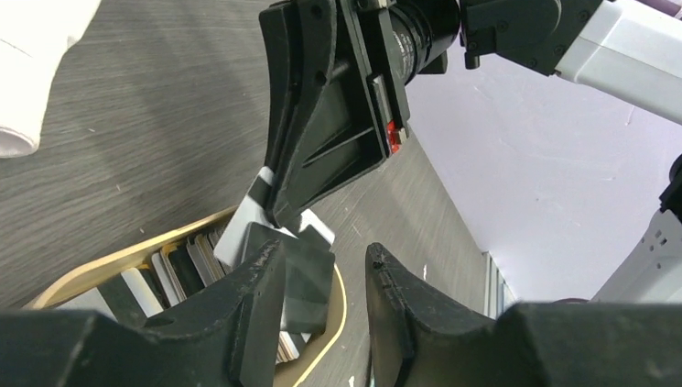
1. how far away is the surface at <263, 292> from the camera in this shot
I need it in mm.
It's about 95 mm away.
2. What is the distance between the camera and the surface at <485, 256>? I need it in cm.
I'd say 79.9 cm.
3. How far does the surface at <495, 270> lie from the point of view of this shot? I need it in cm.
79.8 cm or so.
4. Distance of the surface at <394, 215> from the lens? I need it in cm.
Approximately 50.8 cm.
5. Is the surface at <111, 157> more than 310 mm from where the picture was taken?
no
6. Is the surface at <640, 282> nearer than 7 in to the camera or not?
no
